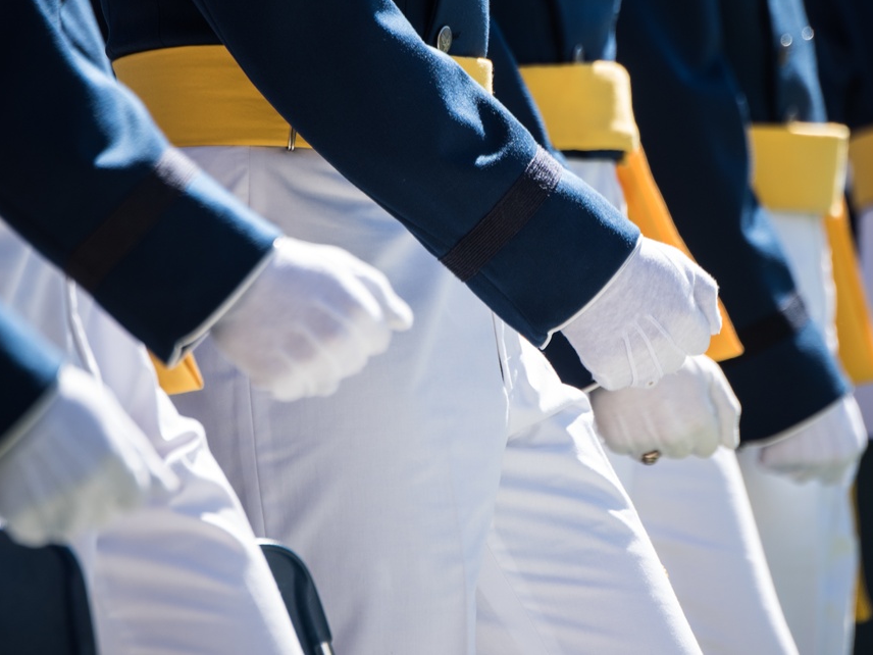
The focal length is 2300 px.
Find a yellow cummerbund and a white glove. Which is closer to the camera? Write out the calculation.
Yellow cummerbund: at (220, 97), depth ≈ 182.1 cm
White glove: at (71, 464), depth ≈ 132.0 cm
Compare the depths: 132.0 < 182.1
Closer: white glove
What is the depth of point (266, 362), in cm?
144.0
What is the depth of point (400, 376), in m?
1.790
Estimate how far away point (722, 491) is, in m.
2.277
